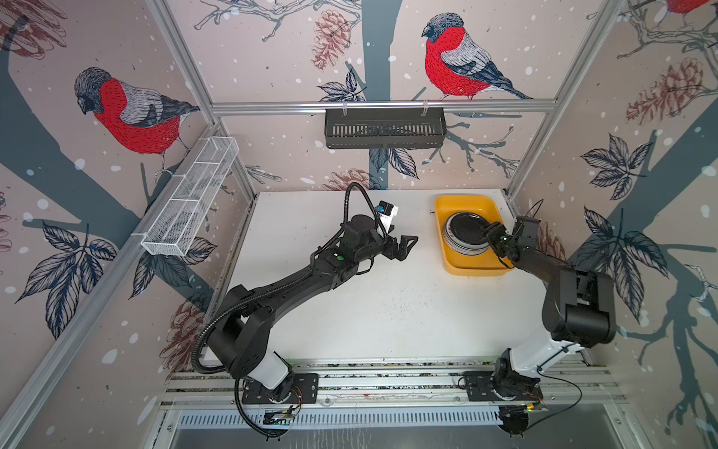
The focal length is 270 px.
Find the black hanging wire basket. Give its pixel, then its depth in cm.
(404, 130), 106.9 cm
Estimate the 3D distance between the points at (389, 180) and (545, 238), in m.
0.658
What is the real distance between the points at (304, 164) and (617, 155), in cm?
102.6
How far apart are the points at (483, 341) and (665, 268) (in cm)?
46.5
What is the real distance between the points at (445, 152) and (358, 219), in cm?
65.4
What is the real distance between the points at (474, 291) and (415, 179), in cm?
53.8
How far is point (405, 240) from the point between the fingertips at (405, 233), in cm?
10.2
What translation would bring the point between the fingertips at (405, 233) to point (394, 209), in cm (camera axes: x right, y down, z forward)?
-3.9, -6.7, -8.5
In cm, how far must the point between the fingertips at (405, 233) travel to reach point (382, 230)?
14.1
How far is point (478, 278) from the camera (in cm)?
96.6
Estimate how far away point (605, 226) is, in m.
0.756
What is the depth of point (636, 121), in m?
0.658
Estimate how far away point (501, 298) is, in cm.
94.5
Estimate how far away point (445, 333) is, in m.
0.842
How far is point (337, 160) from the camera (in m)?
1.147
